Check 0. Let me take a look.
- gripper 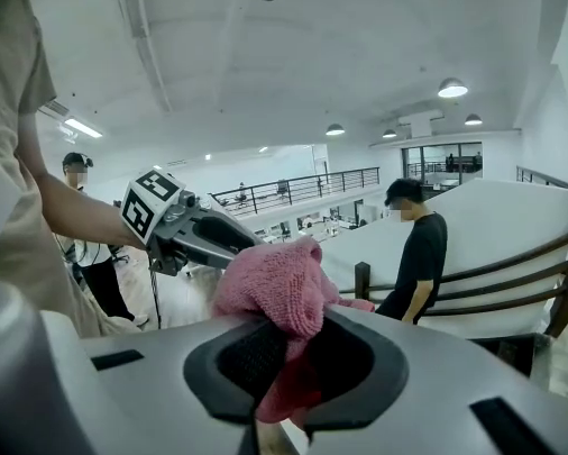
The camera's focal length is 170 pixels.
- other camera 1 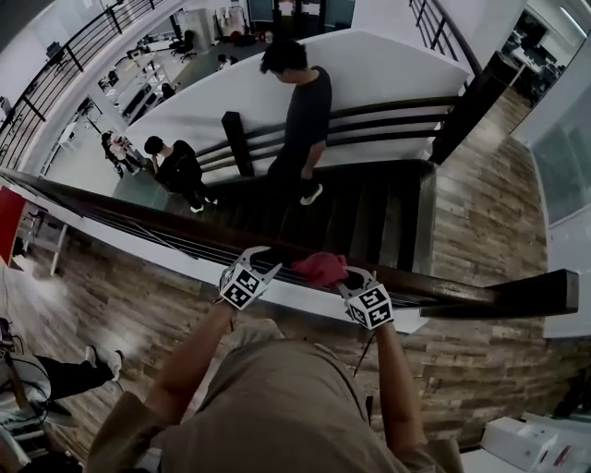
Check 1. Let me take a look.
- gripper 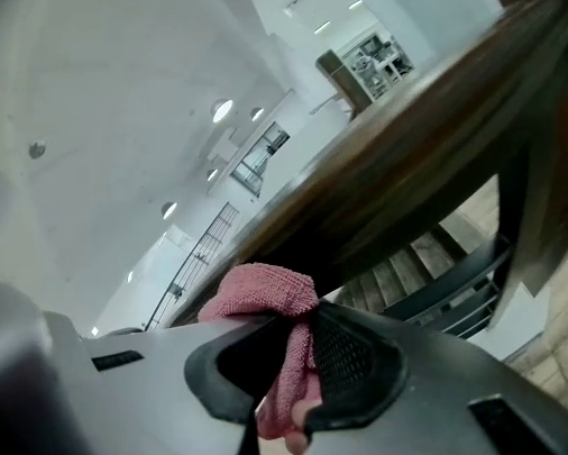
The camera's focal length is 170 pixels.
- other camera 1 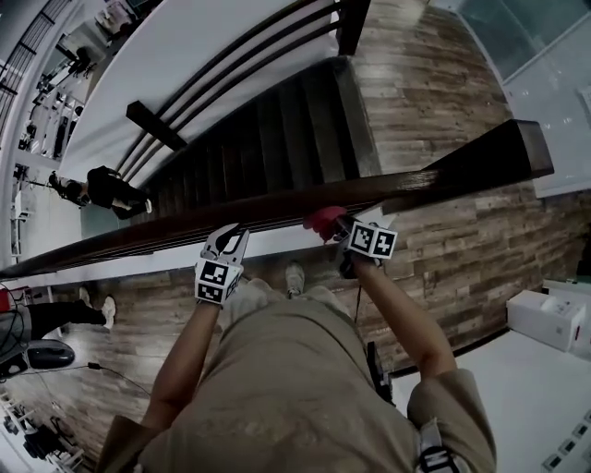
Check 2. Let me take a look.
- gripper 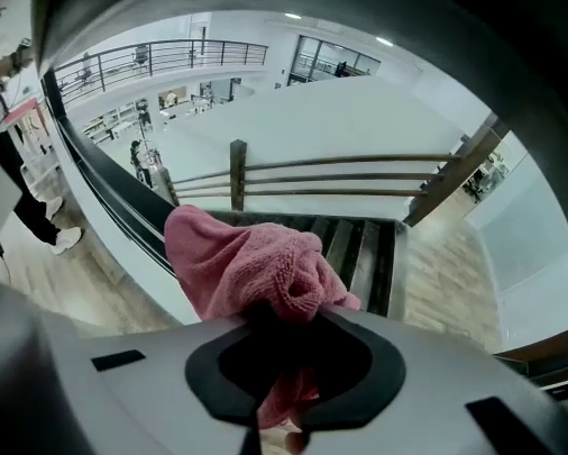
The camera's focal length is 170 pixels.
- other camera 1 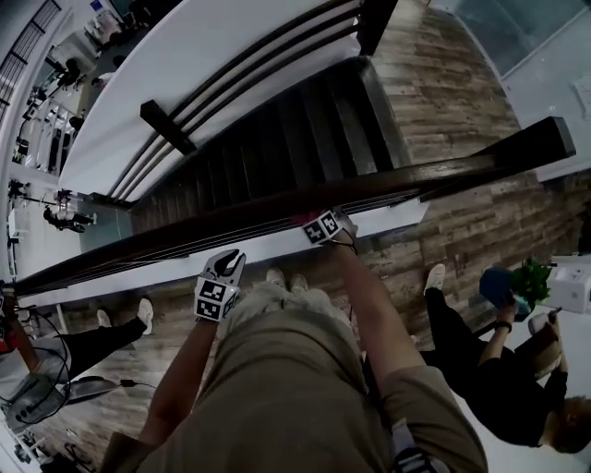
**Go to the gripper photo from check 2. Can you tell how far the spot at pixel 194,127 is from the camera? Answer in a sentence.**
Seen from the camera, the spot at pixel 194,127 lies at a depth of 2.14 metres.

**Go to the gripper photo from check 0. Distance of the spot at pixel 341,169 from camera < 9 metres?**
Yes.

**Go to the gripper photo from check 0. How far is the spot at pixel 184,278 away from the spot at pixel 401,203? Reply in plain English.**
Straight-line distance, the spot at pixel 184,278 to the spot at pixel 401,203: 2.88 metres.

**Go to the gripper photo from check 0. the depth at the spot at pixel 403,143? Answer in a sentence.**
The depth of the spot at pixel 403,143 is 5.86 metres.

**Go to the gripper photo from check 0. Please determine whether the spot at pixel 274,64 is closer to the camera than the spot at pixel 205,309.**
No.

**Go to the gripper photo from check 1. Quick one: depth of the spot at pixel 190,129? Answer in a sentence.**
The distance from the camera to the spot at pixel 190,129 is 4.66 metres.

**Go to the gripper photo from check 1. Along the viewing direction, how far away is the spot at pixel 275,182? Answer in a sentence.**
The spot at pixel 275,182 sits 1.73 metres from the camera.

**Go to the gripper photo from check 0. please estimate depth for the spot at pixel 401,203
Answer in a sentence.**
The depth of the spot at pixel 401,203 is 0.96 metres.

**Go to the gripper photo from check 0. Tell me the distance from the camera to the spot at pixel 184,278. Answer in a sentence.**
The camera sees the spot at pixel 184,278 at a depth of 2.43 metres.

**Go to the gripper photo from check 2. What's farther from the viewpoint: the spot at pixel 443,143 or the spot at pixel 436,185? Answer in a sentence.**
Of the two, the spot at pixel 443,143 and the spot at pixel 436,185, the farther is the spot at pixel 436,185.

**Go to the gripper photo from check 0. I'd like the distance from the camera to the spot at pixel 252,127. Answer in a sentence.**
Looking through the camera, the spot at pixel 252,127 is about 4.70 metres away.

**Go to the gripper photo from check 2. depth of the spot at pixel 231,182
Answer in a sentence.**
The spot at pixel 231,182 lies at roughly 2.36 metres from the camera.

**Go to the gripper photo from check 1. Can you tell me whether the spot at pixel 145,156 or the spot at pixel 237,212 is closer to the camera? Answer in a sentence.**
Looking at the spot at pixel 145,156 and the spot at pixel 237,212, the camera sits closer to the spot at pixel 145,156.

